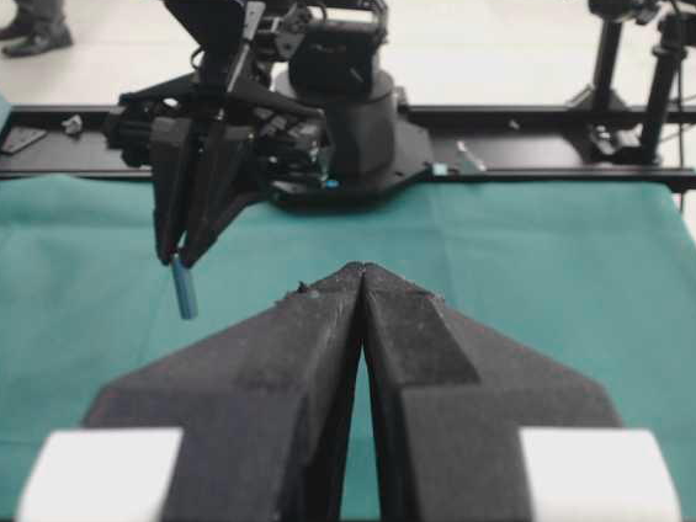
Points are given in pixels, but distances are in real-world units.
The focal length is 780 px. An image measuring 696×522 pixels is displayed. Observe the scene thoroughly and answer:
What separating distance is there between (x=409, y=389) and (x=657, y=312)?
1.819 feet

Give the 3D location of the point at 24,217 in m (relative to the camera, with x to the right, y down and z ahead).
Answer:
(-0.271, -0.037, 0.654)

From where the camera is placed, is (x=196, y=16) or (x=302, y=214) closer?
(x=196, y=16)

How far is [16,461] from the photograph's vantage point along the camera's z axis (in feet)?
1.471

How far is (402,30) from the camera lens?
316.5 centimetres

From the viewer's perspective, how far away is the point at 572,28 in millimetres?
3237

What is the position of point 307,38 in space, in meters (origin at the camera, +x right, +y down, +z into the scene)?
(-0.033, -0.178, 0.626)

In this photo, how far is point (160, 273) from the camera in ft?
1.953

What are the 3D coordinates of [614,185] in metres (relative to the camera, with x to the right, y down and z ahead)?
(0.243, -0.069, 0.714)

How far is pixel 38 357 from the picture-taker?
0.518 meters

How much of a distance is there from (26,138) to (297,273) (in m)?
0.356

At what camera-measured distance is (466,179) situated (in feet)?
2.361

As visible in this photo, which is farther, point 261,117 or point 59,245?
point 59,245

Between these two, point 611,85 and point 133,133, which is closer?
point 133,133

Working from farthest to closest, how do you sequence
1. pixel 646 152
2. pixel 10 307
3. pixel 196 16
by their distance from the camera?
pixel 646 152
pixel 10 307
pixel 196 16

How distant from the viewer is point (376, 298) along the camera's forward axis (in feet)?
0.318

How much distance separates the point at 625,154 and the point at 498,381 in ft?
2.514

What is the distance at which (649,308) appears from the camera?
0.573 m

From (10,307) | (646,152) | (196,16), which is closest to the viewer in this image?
(196,16)

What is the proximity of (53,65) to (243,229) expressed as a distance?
8.029 feet

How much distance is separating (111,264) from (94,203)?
0.094 metres

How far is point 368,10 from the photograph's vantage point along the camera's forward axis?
0.642m

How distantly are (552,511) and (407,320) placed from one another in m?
0.036
